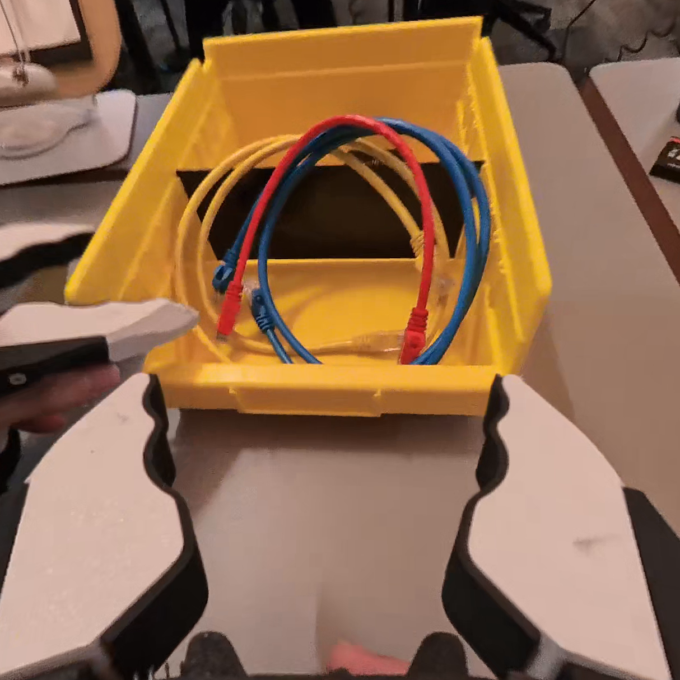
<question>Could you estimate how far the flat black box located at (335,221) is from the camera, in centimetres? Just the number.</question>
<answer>33.4</answer>
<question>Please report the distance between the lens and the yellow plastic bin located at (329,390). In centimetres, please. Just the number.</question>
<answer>22.8</answer>
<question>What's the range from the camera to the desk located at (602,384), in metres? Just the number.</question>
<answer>0.277</answer>
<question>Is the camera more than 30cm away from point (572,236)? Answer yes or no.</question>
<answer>Yes</answer>
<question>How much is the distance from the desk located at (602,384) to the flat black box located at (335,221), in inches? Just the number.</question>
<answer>8.1</answer>
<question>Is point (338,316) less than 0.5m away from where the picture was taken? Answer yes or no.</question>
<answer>Yes</answer>
